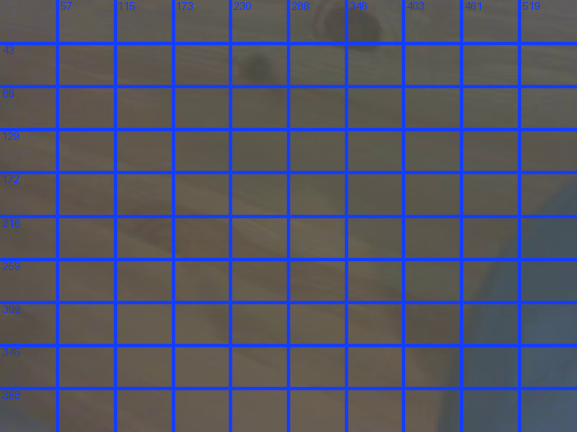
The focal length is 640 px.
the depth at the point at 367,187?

32.5 cm or so.

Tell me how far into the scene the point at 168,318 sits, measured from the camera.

41.7 cm from the camera.

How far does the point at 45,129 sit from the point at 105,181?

Estimated: 6.7 cm.

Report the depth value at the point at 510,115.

It's 28.2 cm away.

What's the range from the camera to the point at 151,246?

Depth: 41.6 cm.

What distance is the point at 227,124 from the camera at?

Roughly 36.8 cm.

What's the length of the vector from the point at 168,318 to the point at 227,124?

13.6 cm or so.

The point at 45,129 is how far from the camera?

Around 45.7 cm.

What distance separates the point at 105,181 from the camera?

Its depth is about 43.1 cm.

